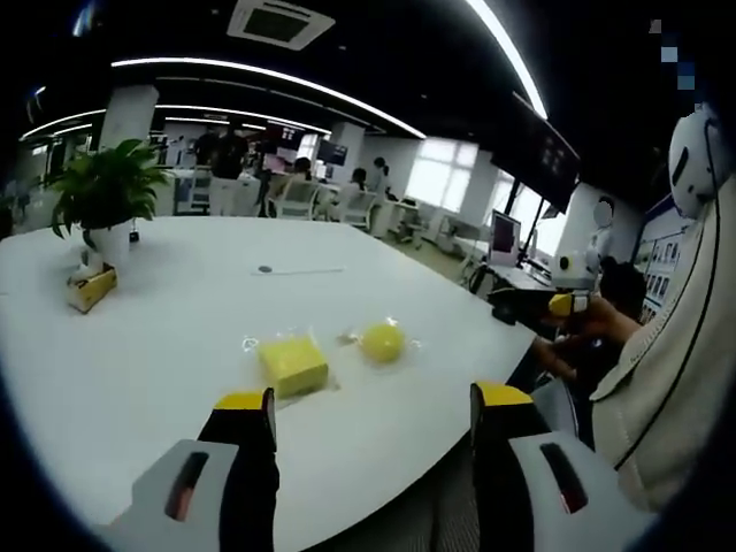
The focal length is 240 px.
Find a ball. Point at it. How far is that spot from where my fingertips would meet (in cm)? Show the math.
Where the fingertips would meet: pixel (367, 370), depth ≈ 12.4 cm
Ball: pixel (382, 342), depth ≈ 42.6 cm
Forward = object depth - fingertip depth = 42.6 - 12.4 = 30.2 cm
Right of the fingertips ≈ 2.0 cm
Down from the fingertips ≈ 6.8 cm
Distance = sqrt(forward^2 + right^2 + down^2) = sqrt(30.2^2 + 2.0^2 + 6.8^2) = 31.0 cm
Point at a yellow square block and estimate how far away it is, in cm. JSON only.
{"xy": [292, 365], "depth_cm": 30.9}
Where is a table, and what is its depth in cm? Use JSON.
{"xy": [173, 311], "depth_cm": 35.2}
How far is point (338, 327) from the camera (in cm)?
49.3
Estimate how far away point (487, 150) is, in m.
4.46
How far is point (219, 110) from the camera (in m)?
4.06
